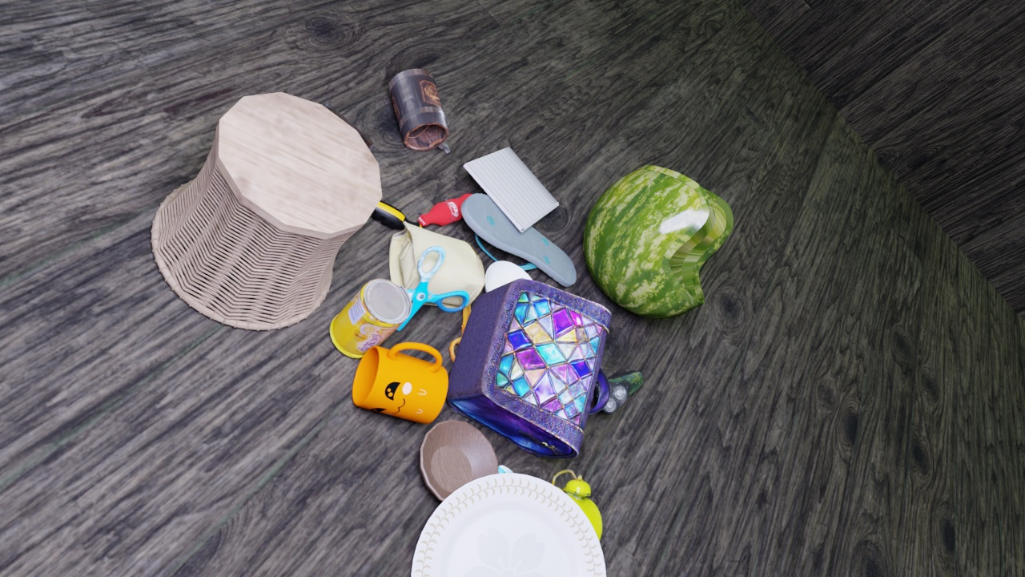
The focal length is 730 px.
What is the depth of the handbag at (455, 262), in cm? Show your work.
Edge pixels: (389, 250), (483, 280)
Actual span: about 14.4 cm
Span in pixels = sqrt((483 - 389)^2 + (280 - 250)^2) = 99 px
Distance = focal length * actual span / span in pixels = 730 * 14.4 / 99 = 106.2 cm
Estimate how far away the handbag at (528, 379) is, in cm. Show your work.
Edge pixels: (551, 286), (509, 440)
Actual span: about 22.0 cm
Span in pixels = sqrt((551 - 509)^2 + (440 - 286)^2) = 160 px
Distance = focal length * actual span / span in pixels = 730 * 22.0 / 160 = 100.4 cm
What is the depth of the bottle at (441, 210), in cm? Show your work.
Edge pixels: (418, 222), (471, 194)
Actual span: about 9.5 cm
Span in pixels = sqrt((471 - 418)^2 + (222 - 194)^2) = 60 px
Distance = focal length * actual span / span in pixels = 730 * 9.5 / 60 = 115.6 cm
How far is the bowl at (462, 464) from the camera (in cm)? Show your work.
Edge pixels: (422, 478), (490, 443)
Actual span: about 9.8 cm
Span in pixels = sqrt((490 - 422)^2 + (478 - 443)^2) = 76 px
Distance = focal length * actual span / span in pixels = 730 * 9.8 / 76 = 94.1 cm
